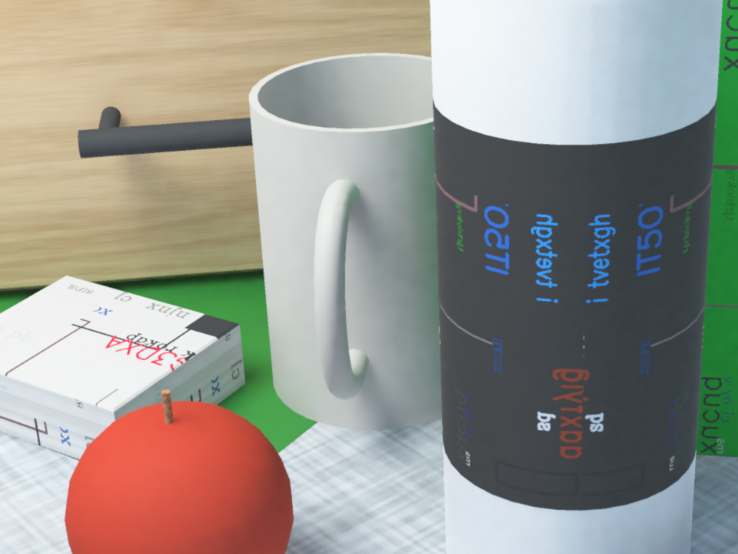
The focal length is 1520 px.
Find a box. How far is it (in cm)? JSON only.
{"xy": [105, 361], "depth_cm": 54.2}
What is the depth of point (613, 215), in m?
0.39
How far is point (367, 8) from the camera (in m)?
0.60
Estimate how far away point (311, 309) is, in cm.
52.9
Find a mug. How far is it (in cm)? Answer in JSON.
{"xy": [380, 244], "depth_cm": 51.1}
